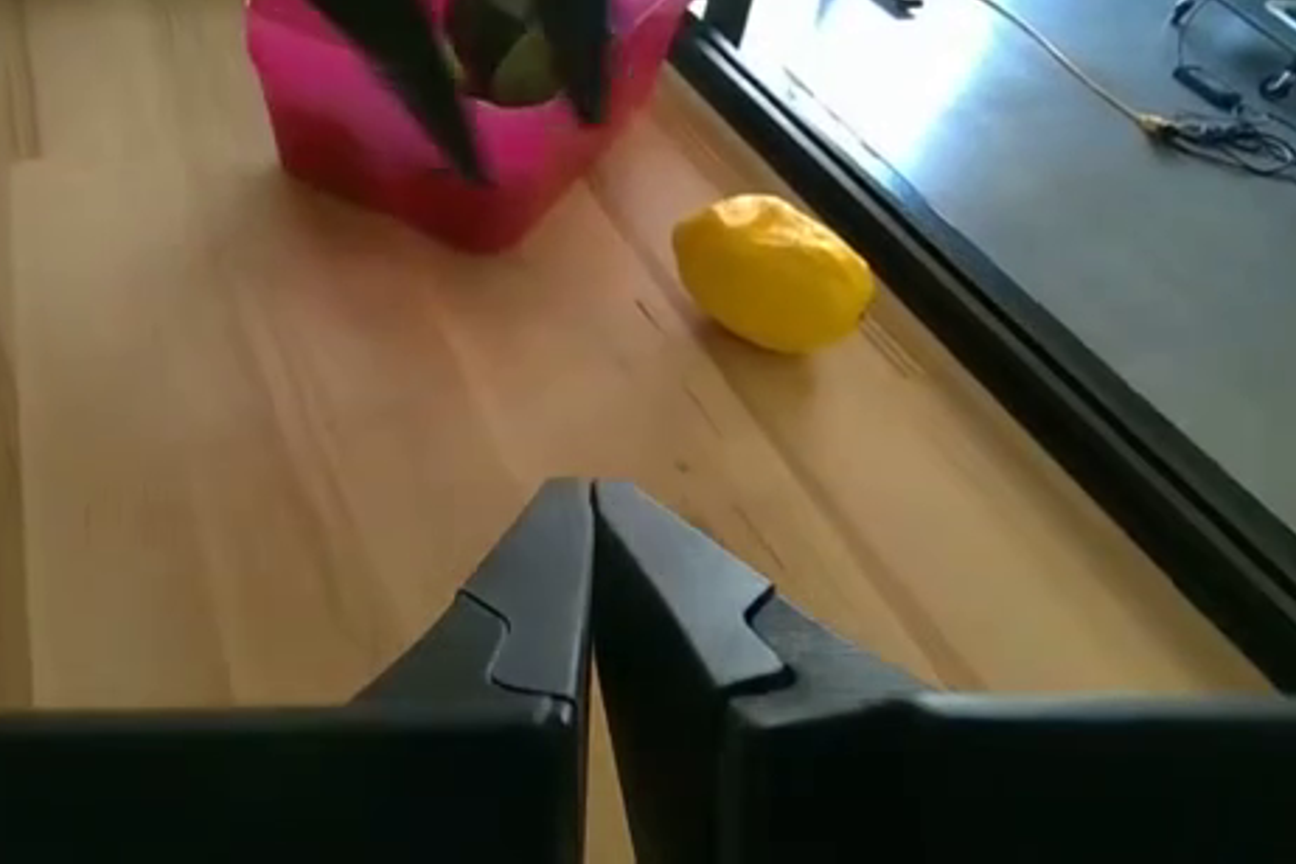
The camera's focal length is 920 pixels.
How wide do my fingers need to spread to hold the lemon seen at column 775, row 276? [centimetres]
4.5 centimetres

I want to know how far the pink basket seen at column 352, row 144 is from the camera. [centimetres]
About 34.1 centimetres from the camera.

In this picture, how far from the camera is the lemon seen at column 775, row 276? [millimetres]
305 millimetres.

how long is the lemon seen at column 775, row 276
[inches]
Approximately 2.7 inches.

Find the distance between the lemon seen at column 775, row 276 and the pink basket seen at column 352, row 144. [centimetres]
It comes to 16.1 centimetres.

